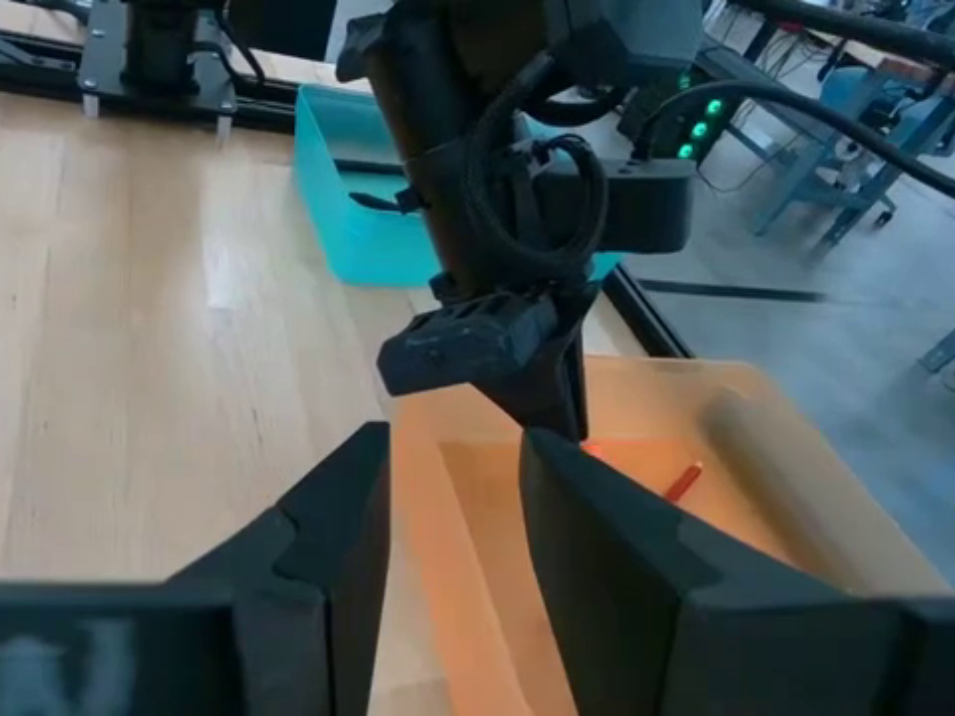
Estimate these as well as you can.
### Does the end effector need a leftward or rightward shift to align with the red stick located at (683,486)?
right

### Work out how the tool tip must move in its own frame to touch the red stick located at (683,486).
right by 0.172 m, down by 0.165 m and forward by 0.256 m

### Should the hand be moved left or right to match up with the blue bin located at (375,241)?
left

